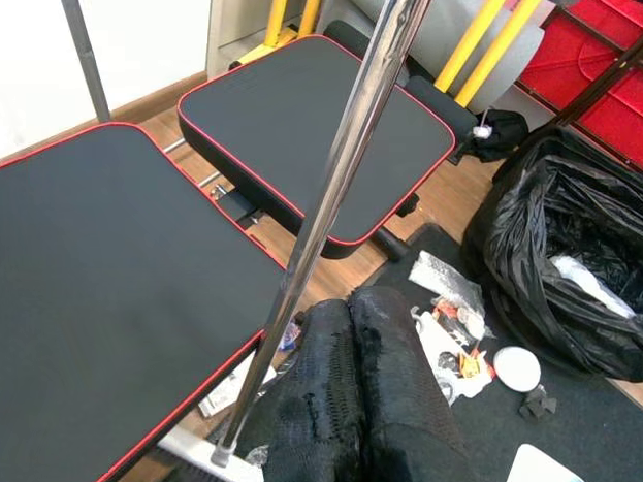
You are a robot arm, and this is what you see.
1. How far from the camera would you say the surface at (487, 23) is?
A) 0.988 metres
B) 1.754 metres
A
2. Can you tell how far the surface at (161, 374) is from the camera?
A) 0.535 metres
B) 0.204 metres
C) 0.331 metres
C
3. Give the depth of the surface at (254, 333) relative to the camera.
A) 0.529 metres
B) 0.370 metres
B
4. Let me know the depth of the surface at (318, 320).
A) 0.090 metres
B) 0.425 metres
C) 0.042 metres
D) 0.196 metres
A
5. Checking: how far is the surface at (141, 362) from my camera right now?
A) 0.944 metres
B) 0.559 metres
C) 1.593 metres
D) 0.332 metres
D
6. What is the distance between the camera and the surface at (561, 117)?
A) 0.616 metres
B) 1.231 metres
B
7. What distance is the surface at (616, 70) from the camera at?
A) 1.097 metres
B) 0.693 metres
A
8. How far does the surface at (254, 333) sit from the surface at (561, 117)?
A) 1.250 metres
B) 0.569 metres
C) 0.259 metres
D) 0.118 metres
A
